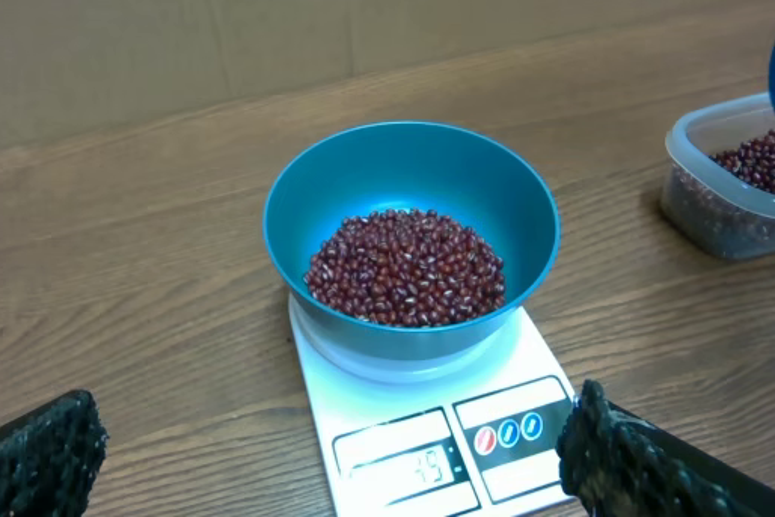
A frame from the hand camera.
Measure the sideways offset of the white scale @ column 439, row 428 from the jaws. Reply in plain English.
The horizontal offset in the image from the tool tip to the white scale @ column 439, row 428 is 0.056 meters right.
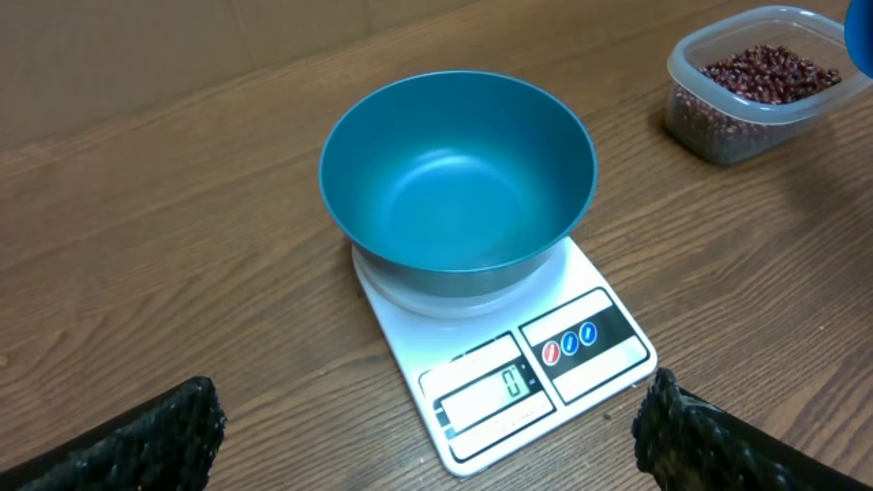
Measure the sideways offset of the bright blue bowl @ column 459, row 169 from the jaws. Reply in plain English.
The horizontal offset in the image from the tool tip to the bright blue bowl @ column 459, row 169 is 0.017 meters right.
